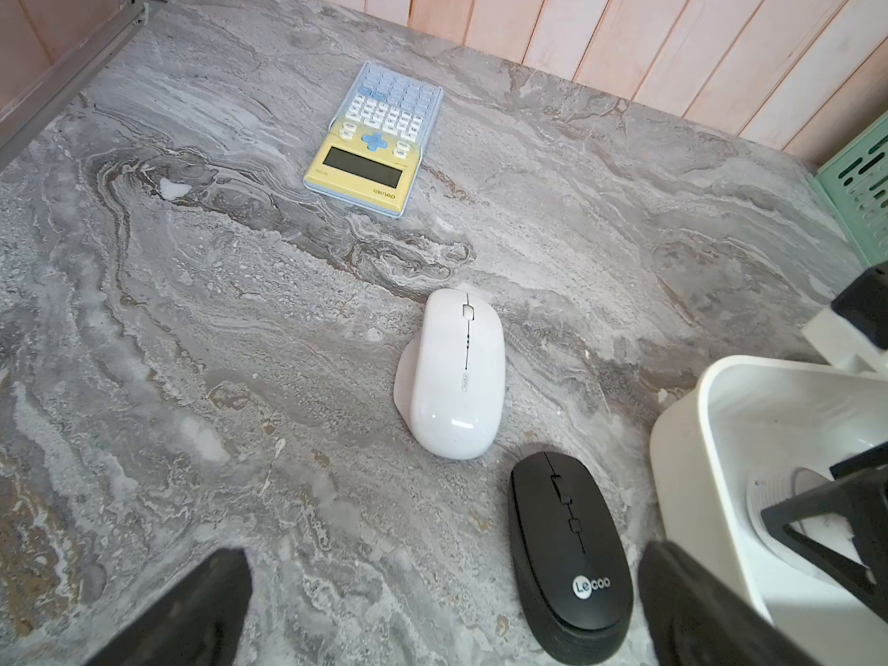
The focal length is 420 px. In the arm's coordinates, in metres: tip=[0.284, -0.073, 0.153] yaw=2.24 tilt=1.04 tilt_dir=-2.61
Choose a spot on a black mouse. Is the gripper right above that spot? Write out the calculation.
Black mouse: pixel (568, 550)
Where the gripper would land: (383, 582)
Offset right in the picture ≈ 0.091 m
Offset up in the picture ≈ 0.011 m
Picture right, in the arm's axes = (cos(yaw), sin(yaw)) = (cos(2.24), sin(2.24)) = (-0.620, 0.784)
Picture up, in the arm's axes = (-sin(yaw), cos(yaw)) = (-0.784, -0.620)
Move = offset right × picture right + offset up × picture up = 0.091 × (-0.620, 0.784) + 0.011 × (-0.784, -0.620) = (-0.065, 0.065) m
Goal = tip + move = (0.284, -0.073) + (-0.065, 0.065) = (0.219, -0.008) m
Length of the move = √((-0.065)² + 0.065²) = 0.092 m
Lined up (within 0.02 m)? 0.092 ≥ 0.02, so no
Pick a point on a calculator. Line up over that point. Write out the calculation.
Calculator: pixel (365, 163)
Where the gripper would land: (383, 582)
Offset right in the picture ≈ -0.035 m
Offset up in the picture ≈ 0.271 m
Picture right, in the arm's axes = (cos(yaw), sin(yaw)) = (cos(2.24), sin(2.24)) = (-0.620, 0.784)
Picture up, in the arm's axes = (-sin(yaw), cos(yaw)) = (-0.784, -0.620)
Move = offset right × picture right + offset up × picture up = -0.035 × (-0.620, 0.784) + 0.271 × (-0.784, -0.620) = (-0.191, -0.195) m
Goal = tip + move = (0.284, -0.073) + (-0.191, -0.195) = (0.093, -0.268) m
Length of the move = √((-0.191)² + (-0.195)²) = 0.273 m
Lined up already (within 0.02 m)? 0.273 ≥ 0.02, so no
